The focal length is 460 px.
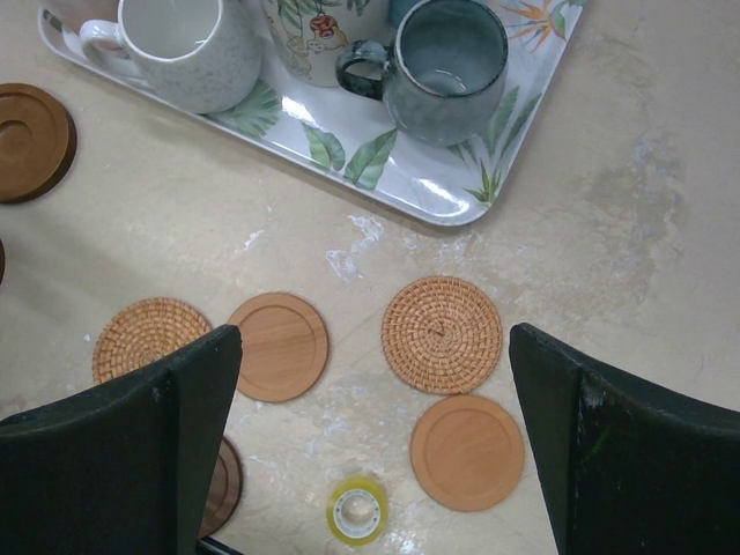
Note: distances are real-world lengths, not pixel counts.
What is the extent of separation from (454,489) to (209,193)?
12.74 inches

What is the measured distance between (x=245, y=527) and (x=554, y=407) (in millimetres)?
334

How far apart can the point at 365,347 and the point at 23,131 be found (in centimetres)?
36.5

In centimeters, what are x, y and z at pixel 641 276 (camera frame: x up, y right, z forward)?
(0.6, 22.5, 38.5)

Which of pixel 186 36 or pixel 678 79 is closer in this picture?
pixel 186 36

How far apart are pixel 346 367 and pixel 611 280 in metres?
0.236

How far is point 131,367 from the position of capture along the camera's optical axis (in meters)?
0.376

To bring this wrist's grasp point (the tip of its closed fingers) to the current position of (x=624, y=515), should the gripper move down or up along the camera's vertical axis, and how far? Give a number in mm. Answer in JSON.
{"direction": "down", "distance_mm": 26}

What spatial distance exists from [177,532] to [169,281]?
322 mm

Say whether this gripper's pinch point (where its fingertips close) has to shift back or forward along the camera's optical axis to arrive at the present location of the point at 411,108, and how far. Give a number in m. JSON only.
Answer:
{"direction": "forward", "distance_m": 0.186}

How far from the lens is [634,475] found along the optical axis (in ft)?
0.254

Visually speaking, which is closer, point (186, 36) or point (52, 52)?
point (186, 36)

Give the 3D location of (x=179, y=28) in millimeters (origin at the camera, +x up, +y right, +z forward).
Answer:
(203, -158, 357)

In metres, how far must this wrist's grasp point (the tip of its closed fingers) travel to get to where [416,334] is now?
0.232

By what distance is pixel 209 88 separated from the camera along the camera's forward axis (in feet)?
1.149

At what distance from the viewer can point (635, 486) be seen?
0.077 meters

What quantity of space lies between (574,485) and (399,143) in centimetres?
34.2

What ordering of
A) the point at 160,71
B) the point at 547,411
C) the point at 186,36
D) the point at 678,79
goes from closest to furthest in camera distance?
1. the point at 547,411
2. the point at 160,71
3. the point at 186,36
4. the point at 678,79

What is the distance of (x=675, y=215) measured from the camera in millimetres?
392

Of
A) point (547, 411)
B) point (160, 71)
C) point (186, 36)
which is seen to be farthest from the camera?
point (186, 36)

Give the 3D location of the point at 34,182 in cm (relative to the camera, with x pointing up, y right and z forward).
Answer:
(8.9, -30.2, 39.3)

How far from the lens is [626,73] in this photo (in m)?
0.411

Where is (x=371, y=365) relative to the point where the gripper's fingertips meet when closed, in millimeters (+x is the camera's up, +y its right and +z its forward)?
(-52, -4, 228)

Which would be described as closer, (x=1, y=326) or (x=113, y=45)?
(x=113, y=45)

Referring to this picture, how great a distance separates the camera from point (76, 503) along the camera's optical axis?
0.228 ft

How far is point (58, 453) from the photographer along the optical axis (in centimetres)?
6.5

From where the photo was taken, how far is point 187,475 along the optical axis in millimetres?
108
